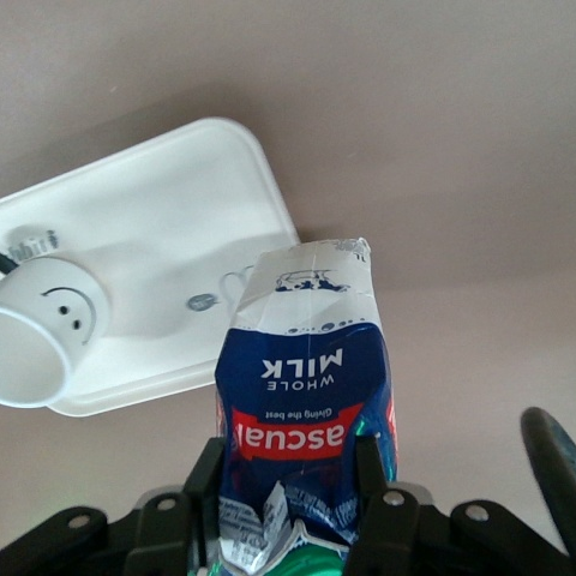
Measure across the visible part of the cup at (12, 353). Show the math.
Physical span ~ 11.0 cm
Opposite edges: (4, 405), (27, 260)
Span in the image = sqrt((27 - 4)**2 + (405 - 260)**2) = 147 px
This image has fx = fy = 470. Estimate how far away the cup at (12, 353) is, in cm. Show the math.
Depth = focal length * physical span / span in the image = 470 * 11.0 / 147 = 35.2 cm
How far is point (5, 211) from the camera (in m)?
0.356
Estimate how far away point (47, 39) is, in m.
0.305
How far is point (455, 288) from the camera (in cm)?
39.6
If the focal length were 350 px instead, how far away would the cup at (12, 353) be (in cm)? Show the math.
Depth = focal length * physical span / span in the image = 350 * 11.0 / 147 = 26.2 cm
